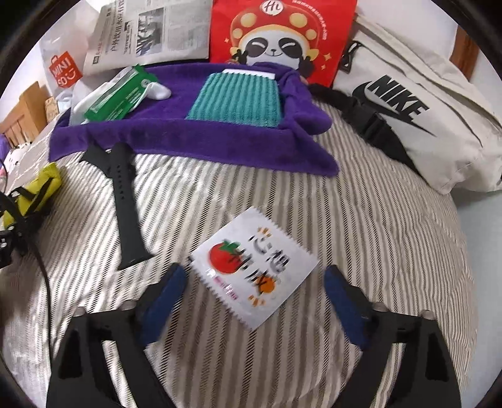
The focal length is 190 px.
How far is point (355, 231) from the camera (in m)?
0.145
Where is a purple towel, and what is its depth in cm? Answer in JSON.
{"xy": [194, 138], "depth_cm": 15.3}
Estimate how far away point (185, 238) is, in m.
0.129
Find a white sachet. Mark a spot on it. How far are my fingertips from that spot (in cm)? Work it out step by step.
Where the fingertips would meet: at (256, 266), depth ≈ 12.9 cm
White sachet: at (254, 267), depth ≈ 12.3 cm
Forward = object depth - fingertip depth = 12.3 - 12.9 = -0.6 cm
Right of the fingertips ≈ -0.1 cm
Down from the fingertips ≈ -0.1 cm
Total distance = sqrt(forward^2 + right^2 + down^2) = sqrt((-0.6)^2 + (-0.1)^2 + (-0.1)^2) = 0.6 cm
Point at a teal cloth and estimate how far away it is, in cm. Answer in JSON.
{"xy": [238, 96], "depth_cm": 16.6}
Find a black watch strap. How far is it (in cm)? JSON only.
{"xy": [124, 195], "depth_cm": 13.8}
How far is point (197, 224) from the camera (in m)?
0.136
